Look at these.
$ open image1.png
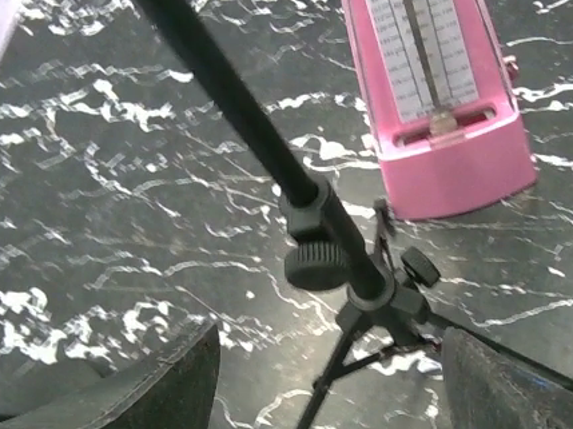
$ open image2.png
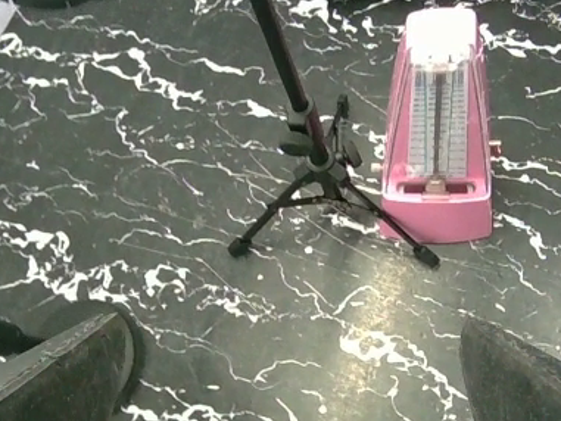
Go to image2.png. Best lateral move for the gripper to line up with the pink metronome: right.
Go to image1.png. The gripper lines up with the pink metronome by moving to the right.
